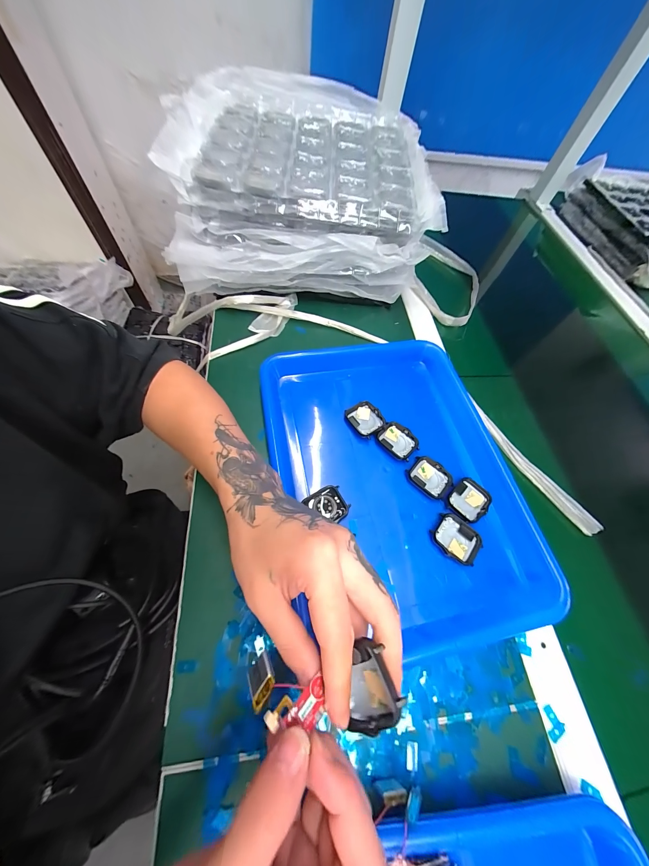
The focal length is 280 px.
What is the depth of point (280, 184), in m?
0.378
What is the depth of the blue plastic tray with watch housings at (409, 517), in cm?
30.2
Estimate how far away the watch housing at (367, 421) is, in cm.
33.4
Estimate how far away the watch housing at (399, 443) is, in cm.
32.6
